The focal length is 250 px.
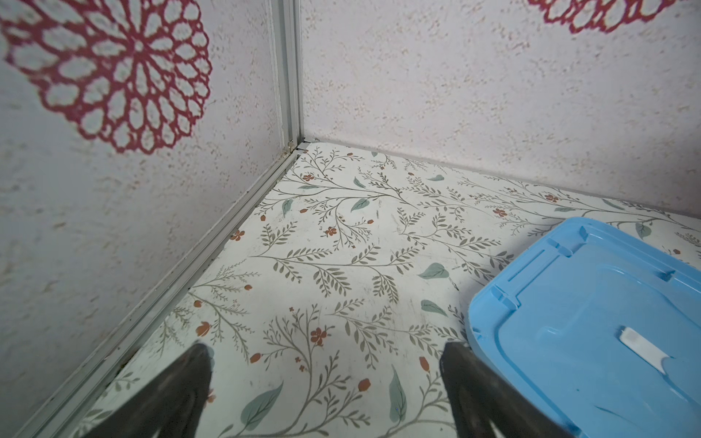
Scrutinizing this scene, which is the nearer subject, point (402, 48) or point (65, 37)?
point (65, 37)

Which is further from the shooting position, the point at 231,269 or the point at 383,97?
the point at 383,97

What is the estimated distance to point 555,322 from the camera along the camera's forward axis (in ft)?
0.687

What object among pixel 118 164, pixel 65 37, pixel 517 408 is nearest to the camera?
pixel 517 408

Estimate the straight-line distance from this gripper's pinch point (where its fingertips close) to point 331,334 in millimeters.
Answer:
117

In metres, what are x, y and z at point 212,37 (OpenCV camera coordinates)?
(-0.134, -0.194, 0.282)

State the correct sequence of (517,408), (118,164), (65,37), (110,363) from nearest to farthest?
(517,408), (65,37), (110,363), (118,164)

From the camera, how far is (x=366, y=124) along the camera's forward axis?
0.445 m

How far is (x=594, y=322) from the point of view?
21.0 cm

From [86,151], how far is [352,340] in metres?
0.257

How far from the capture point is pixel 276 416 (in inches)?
6.51

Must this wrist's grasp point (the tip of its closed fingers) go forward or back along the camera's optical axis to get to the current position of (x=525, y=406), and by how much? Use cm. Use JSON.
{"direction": "back", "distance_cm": 3.2}

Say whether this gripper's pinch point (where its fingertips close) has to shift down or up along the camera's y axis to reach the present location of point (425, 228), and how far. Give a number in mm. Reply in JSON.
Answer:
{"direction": "up", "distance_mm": 38}

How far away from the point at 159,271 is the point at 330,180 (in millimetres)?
237

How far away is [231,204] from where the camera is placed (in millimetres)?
381

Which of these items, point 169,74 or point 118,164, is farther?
point 169,74

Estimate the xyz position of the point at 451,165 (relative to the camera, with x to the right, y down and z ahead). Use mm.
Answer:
(215, -85, 431)

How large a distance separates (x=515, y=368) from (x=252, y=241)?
0.257 metres

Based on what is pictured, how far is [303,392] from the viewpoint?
175 mm

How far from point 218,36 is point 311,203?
0.214 m

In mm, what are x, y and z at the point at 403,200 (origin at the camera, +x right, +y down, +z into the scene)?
(99, -20, 329)

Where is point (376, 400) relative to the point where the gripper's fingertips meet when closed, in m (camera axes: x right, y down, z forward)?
(0.034, 0.070, 0.078)

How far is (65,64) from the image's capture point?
0.172 m

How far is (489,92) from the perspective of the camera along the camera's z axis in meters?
0.357

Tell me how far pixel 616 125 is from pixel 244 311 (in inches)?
20.35

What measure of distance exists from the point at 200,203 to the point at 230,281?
13.6 cm

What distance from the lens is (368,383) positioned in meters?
0.180
